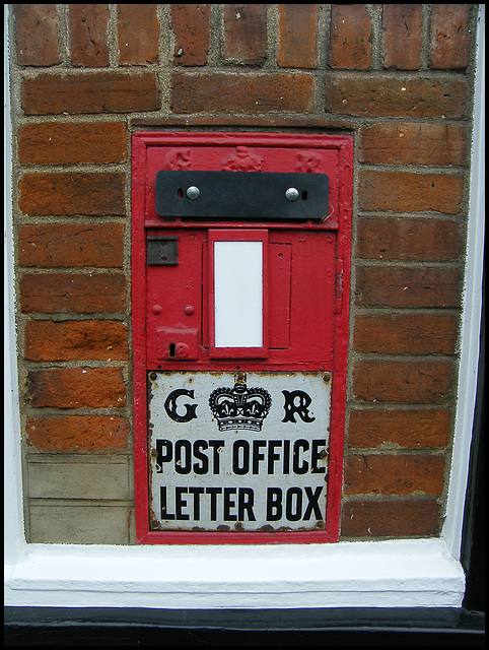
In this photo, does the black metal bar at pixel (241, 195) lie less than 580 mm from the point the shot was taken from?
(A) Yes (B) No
B
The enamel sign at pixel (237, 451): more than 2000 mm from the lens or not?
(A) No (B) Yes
A
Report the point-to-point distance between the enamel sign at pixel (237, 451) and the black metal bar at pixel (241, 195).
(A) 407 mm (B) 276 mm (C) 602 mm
A
